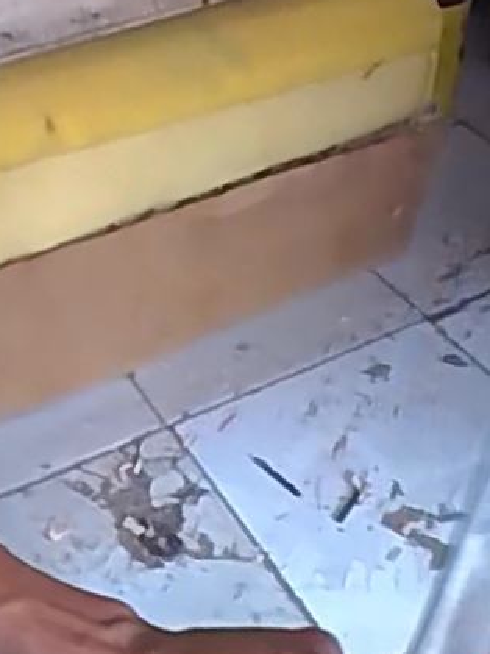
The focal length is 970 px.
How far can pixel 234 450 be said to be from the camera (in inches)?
33.08

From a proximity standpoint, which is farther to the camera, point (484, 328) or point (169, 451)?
point (484, 328)

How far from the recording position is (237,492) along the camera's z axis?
808 mm

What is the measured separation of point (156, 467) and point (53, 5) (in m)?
0.377

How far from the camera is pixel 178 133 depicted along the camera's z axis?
775 millimetres

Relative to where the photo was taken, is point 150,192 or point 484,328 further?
point 484,328

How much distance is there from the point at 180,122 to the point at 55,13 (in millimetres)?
129

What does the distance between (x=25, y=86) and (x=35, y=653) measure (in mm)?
492

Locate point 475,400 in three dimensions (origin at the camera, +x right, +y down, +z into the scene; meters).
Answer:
(0.212, 0.068, 0.883)

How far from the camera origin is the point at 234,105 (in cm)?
78.4

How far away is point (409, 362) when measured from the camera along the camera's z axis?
92.6cm

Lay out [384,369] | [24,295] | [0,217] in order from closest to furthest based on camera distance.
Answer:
[0,217] → [24,295] → [384,369]

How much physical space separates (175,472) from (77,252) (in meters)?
0.202

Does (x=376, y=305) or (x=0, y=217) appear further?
(x=376, y=305)

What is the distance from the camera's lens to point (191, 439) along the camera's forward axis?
0.853 m

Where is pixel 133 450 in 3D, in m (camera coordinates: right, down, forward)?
(-0.097, 0.107, 0.839)

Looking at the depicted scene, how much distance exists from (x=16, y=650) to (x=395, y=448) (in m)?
0.532

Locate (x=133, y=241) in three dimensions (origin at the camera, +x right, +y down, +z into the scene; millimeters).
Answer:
(-94, -72, 820)

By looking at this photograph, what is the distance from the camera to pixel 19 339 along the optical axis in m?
0.807

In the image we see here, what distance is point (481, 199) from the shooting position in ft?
3.899

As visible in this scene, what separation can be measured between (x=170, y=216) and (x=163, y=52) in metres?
0.134

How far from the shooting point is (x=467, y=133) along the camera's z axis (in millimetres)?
1228

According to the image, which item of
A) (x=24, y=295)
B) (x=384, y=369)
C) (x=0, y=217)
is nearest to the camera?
(x=0, y=217)
